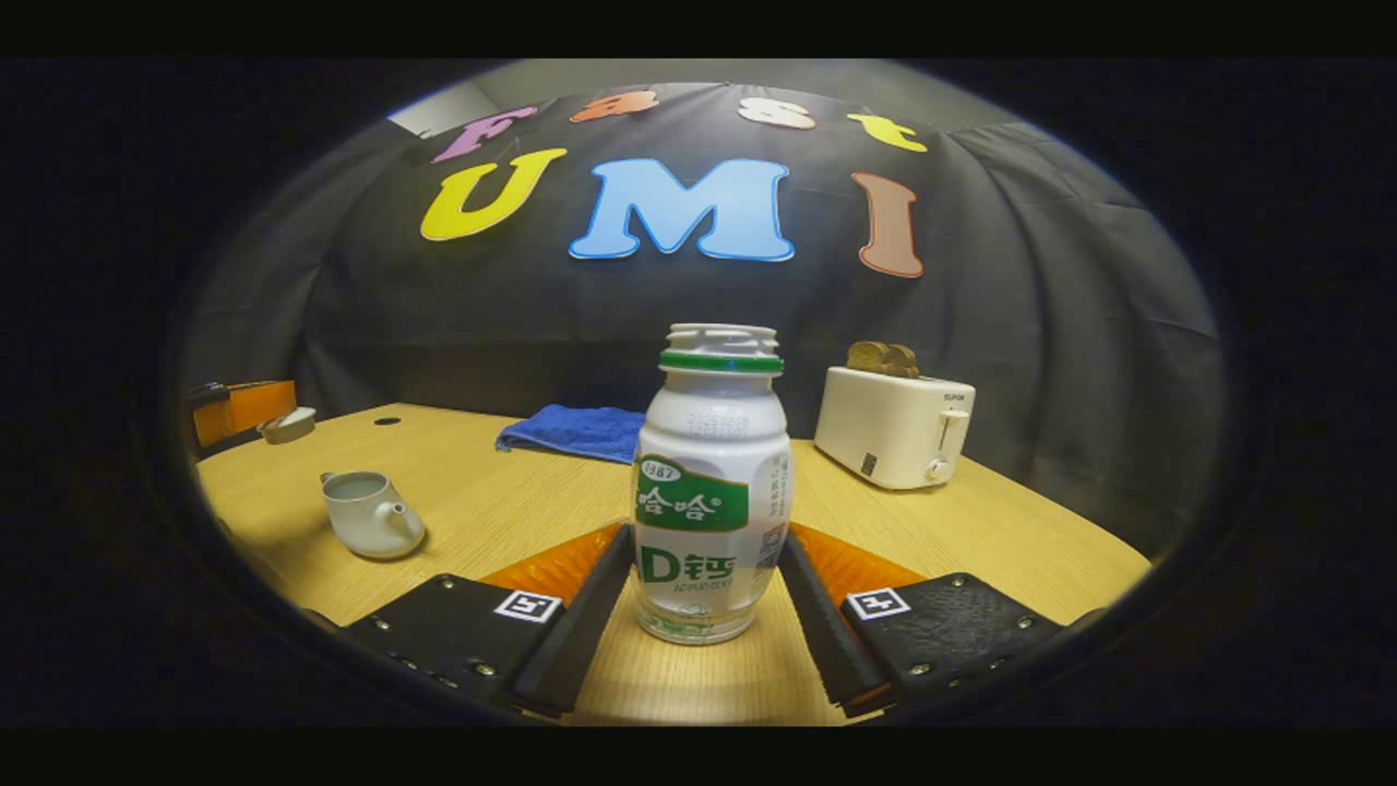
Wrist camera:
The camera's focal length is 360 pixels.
**Which horizontal direction in the frame leads the blue cloth at column 584, row 432 to the white toaster at column 895, row 421?
[A] left
[B] right**
[B]

**To be at the blue cloth at column 584, row 432, must the bottle at column 715, row 471 go farther from the camera or closer to it?
[A] closer
[B] farther**
[B]

**Is the bottle at column 715, row 471 narrow enough to grasp if the fingers open to 2 cm?
[A] Yes
[B] No**
[B]

**Seen from the camera, does the bottle at column 715, row 471 have to move closer or farther to get over to the white toaster at column 895, row 421?
[A] closer
[B] farther**
[B]

